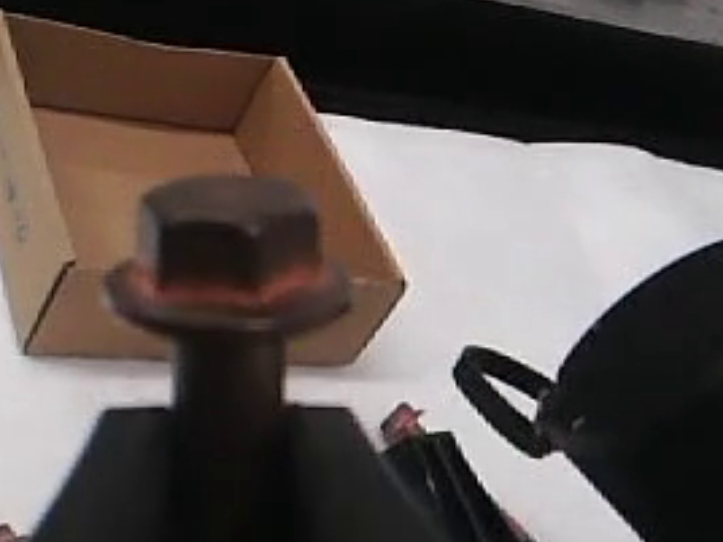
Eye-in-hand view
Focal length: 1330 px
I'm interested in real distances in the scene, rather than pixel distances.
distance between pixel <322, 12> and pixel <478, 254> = 17cm.
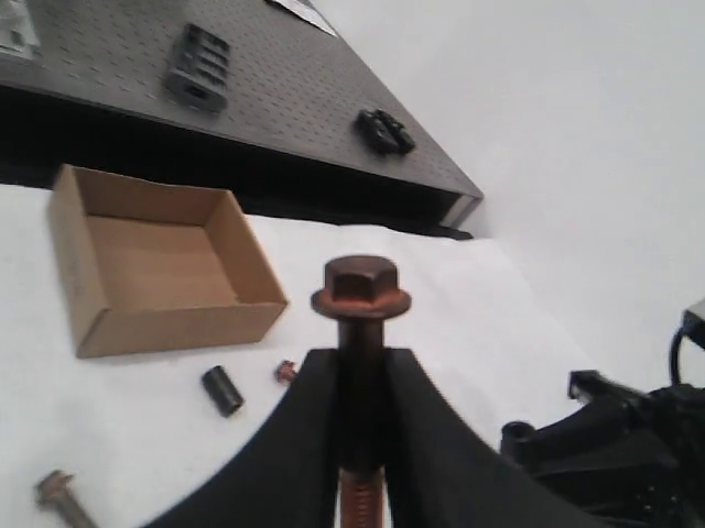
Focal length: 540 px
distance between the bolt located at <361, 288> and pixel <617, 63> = 89cm.
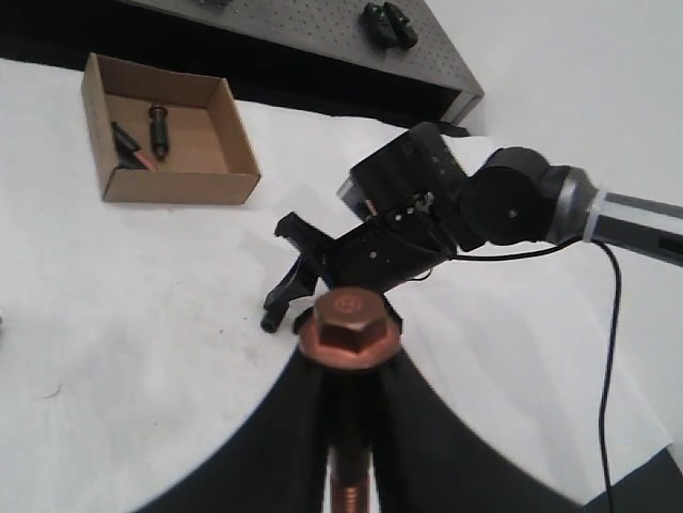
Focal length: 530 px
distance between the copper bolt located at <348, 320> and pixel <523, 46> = 99cm.
